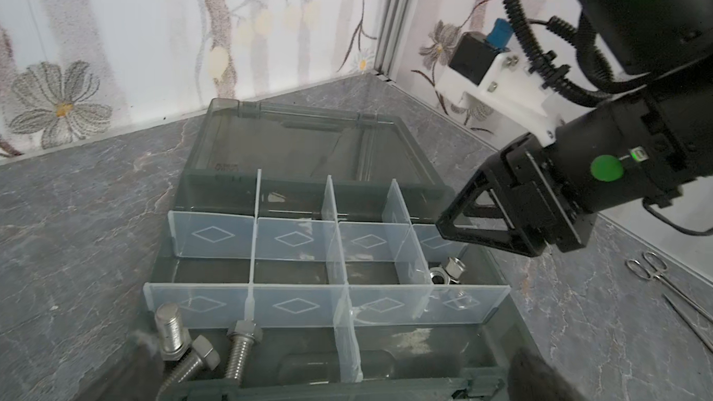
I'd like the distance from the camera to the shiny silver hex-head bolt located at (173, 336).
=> 23.5 cm
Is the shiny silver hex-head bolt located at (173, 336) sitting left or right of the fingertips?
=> left
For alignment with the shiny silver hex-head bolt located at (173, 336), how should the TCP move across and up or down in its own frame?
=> left 10.6 cm, down 11.7 cm
